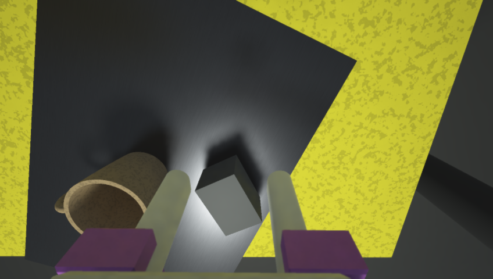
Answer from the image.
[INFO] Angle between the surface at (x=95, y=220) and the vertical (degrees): 4°
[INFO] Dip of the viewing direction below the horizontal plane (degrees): 68°
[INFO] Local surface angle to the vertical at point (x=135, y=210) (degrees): 6°
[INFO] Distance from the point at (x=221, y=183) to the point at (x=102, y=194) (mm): 160 mm
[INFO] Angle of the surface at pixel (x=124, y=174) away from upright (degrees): 5°
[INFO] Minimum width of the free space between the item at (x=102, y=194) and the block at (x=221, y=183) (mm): 46 mm
